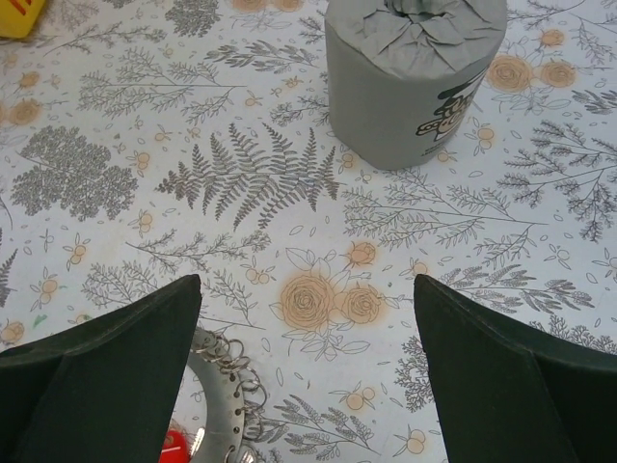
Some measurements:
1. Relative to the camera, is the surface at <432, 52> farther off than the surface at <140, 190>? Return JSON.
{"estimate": false}
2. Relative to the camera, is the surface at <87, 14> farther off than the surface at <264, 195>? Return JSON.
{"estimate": true}
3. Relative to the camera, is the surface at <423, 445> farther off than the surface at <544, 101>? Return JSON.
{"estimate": false}
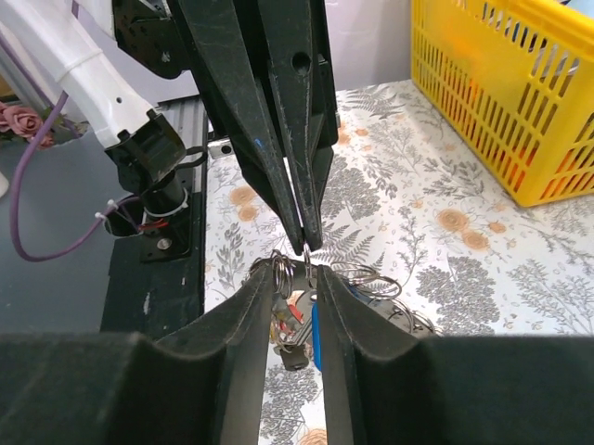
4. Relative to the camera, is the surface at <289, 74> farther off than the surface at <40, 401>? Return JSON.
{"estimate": true}
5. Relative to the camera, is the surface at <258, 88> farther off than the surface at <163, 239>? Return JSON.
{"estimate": false}
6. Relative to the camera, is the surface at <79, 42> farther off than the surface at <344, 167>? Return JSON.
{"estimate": false}
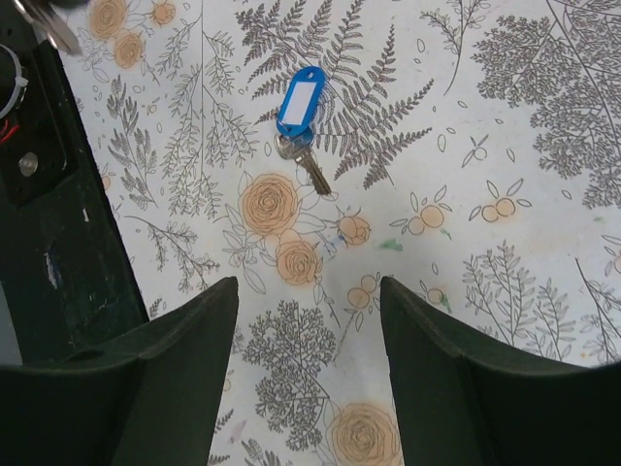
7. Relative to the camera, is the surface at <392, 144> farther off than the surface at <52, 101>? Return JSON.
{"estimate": false}
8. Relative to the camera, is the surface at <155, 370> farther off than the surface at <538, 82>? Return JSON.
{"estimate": false}
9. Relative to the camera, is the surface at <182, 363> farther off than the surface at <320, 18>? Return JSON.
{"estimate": false}
